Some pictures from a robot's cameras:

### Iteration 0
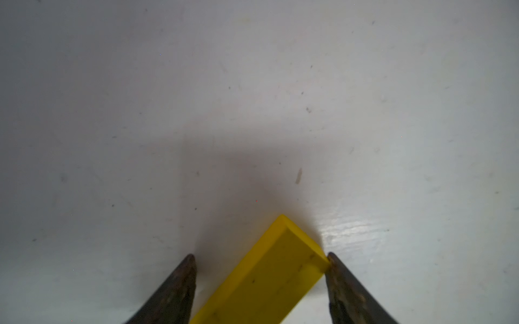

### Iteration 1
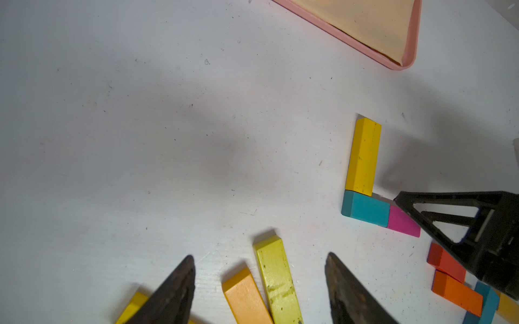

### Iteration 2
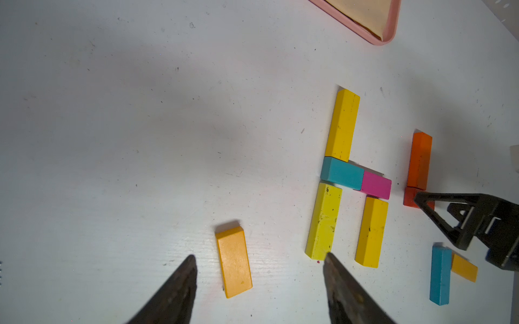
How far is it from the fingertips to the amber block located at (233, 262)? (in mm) 106 millimeters
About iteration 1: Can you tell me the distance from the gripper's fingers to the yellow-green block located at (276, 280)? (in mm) 107 millimeters
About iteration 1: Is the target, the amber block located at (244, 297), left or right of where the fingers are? left
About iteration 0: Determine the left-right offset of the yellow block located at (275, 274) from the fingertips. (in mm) right: 7 millimeters
